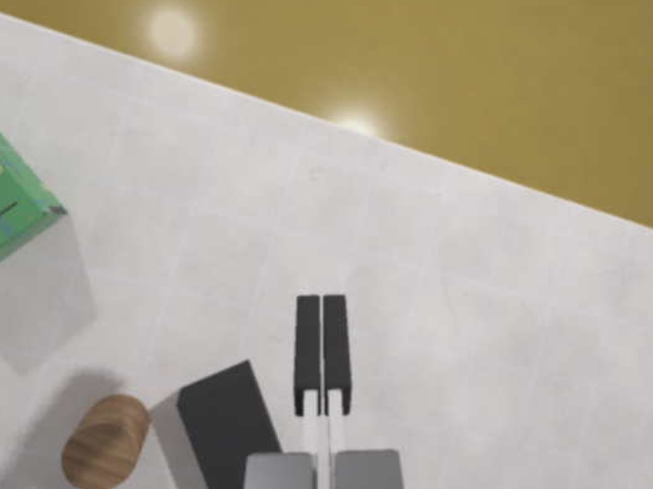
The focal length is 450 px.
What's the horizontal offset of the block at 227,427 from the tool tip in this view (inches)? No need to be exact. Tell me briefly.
Should be 2in to the left.

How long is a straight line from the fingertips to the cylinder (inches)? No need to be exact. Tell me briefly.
Around 5in, I'd say.

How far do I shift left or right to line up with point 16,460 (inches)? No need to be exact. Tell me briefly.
From here, 6in to the left.

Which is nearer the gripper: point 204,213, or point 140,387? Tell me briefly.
closer: point 204,213

